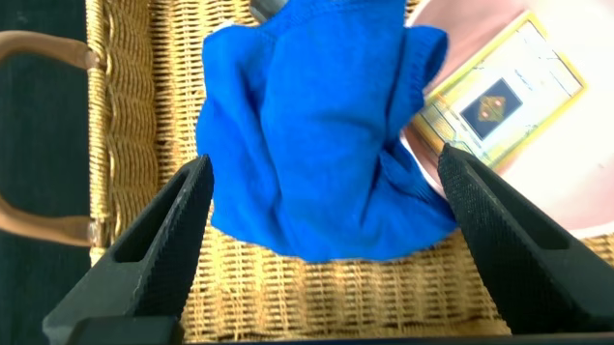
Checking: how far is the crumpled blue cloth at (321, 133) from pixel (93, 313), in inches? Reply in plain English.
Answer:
Approximately 4.3 in.
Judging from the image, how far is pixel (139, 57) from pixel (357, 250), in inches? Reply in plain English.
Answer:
Roughly 7.9 in in a straight line.
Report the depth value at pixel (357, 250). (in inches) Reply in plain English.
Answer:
Estimated at 6.6 in.
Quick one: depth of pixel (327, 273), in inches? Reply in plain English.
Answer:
Pixel (327, 273) sits about 8.9 in away.
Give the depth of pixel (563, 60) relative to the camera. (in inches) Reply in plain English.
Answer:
That's 7.4 in.
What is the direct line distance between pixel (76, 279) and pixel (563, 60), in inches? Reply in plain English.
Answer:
Approximately 14.7 in.
